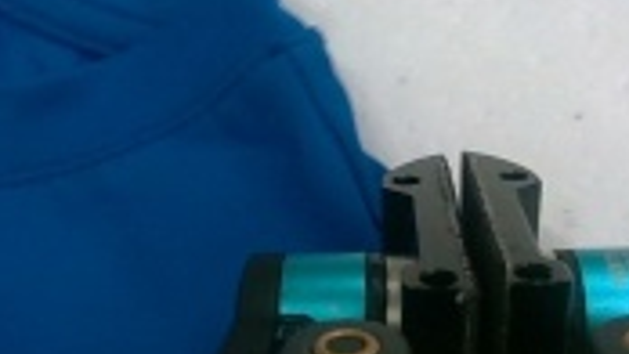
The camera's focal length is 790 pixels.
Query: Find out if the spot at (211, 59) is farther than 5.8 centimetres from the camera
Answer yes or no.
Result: yes
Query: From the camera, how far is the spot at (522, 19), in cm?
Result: 14 centimetres
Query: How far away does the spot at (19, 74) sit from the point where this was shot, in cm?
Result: 14 centimetres
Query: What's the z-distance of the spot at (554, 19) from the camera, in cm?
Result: 14 centimetres
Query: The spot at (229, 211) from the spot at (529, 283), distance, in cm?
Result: 5 centimetres
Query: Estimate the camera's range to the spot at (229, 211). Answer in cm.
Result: 12 centimetres
